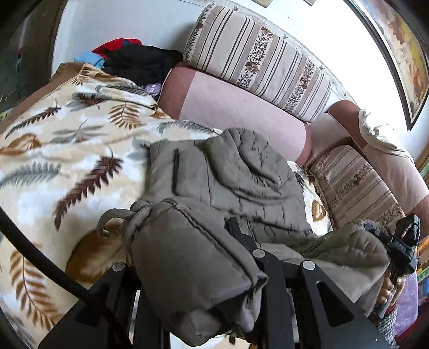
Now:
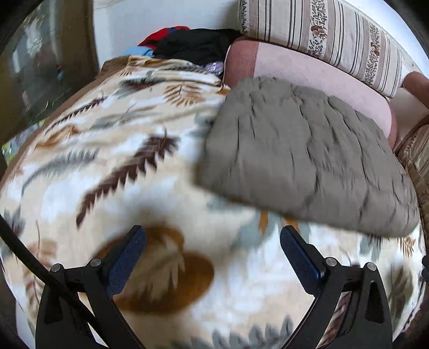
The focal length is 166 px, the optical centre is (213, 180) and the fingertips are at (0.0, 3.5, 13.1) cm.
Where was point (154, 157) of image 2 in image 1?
[105, 175]
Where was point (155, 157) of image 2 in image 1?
[106, 175]
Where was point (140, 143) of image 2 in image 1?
[94, 162]
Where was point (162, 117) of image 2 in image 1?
[109, 140]
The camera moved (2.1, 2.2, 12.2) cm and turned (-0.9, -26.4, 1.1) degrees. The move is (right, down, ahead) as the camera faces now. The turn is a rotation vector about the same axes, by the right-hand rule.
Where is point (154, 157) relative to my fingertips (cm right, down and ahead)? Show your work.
In image 1: (105, 175)
Lens distortion: too large to triangulate
Estimated depth ≈ 24.9 cm
Right of the camera ≈ -9.4 cm
Down from the camera ≈ -3.5 cm
Offset = (right, down, depth) - fingertips = (-9.4, -3.5, 24.9) - (0.0, 3.5, 13.1) = (-9.4, -7.0, 11.8) cm
If I closed now, would that point be between the fingertips? no
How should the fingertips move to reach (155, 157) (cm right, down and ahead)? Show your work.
In image 1: (106, 175)
Lens distortion: too large to triangulate
Estimated depth ≈ 24.9 cm
Right of the camera ≈ -9.2 cm
Down from the camera ≈ -3.5 cm
Offset = (right, down, depth) - fingertips = (-9.2, -3.5, 24.9) - (0.0, 3.5, 13.1) = (-9.2, -7.0, 11.8) cm
If I closed now, would that point be between the fingertips? no
